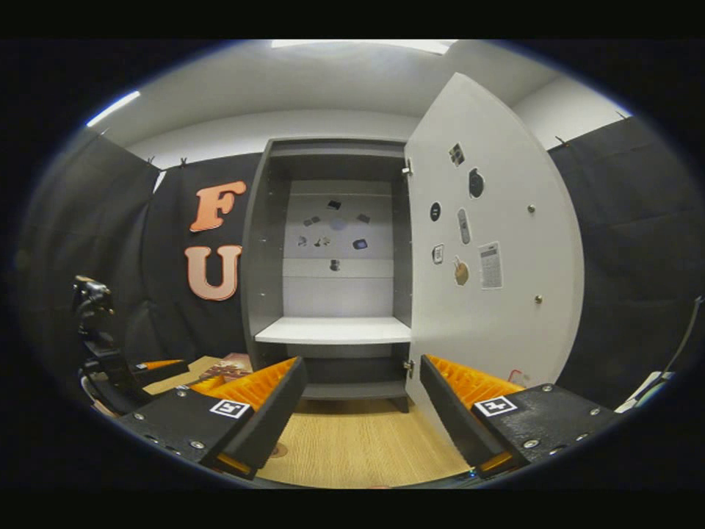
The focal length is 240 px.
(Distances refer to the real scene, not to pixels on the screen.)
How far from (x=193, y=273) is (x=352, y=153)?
0.935 metres

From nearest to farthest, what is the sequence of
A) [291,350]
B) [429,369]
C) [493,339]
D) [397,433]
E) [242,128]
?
1. [429,369]
2. [493,339]
3. [397,433]
4. [291,350]
5. [242,128]

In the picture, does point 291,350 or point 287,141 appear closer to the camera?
point 287,141

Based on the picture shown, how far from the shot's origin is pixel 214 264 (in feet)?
3.141

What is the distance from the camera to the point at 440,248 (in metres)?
0.370

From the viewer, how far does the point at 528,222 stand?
0.164m

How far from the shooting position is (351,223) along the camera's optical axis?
2.879 feet

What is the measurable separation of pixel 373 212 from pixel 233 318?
82.3cm

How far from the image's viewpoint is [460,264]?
11.76 inches

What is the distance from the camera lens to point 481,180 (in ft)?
0.778

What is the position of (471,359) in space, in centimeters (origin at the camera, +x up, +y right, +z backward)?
(-13.8, 15.3, -24.8)

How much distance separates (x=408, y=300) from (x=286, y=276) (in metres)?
0.454

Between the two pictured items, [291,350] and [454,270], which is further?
[291,350]

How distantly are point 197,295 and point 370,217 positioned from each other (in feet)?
3.007

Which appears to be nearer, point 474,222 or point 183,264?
point 474,222

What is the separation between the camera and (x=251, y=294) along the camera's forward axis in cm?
49.5

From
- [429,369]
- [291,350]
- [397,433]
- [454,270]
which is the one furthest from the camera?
[291,350]

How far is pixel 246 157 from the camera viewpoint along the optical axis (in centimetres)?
103.4

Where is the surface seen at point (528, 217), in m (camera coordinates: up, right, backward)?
(0.050, 0.159, -0.164)

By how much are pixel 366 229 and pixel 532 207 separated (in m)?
0.736

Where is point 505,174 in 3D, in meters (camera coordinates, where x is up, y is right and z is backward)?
(0.109, 0.159, -0.190)

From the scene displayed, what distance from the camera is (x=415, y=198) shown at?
0.517 metres

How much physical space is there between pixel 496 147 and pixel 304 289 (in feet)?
2.514
